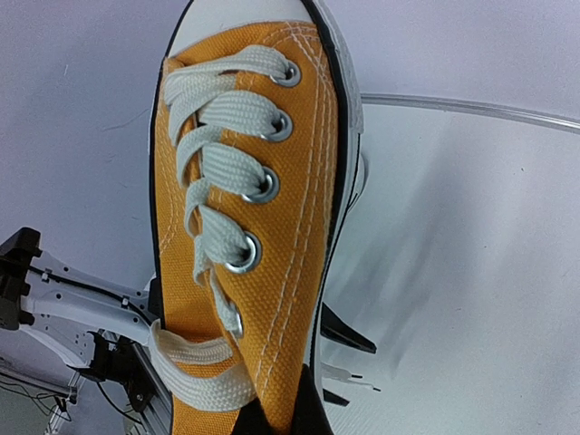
Comparing pixel (384, 294) with pixel (131, 317), the object at greater depth is pixel (384, 294).
In the depth comparison of pixel (77, 266) and pixel (34, 71), the closer one is pixel (34, 71).
Between pixel (78, 256) and pixel (214, 179), the one that comes first in depth is pixel (214, 179).
Taking depth into account, pixel (384, 294) and pixel (131, 317) are 31.9 centimetres apart.
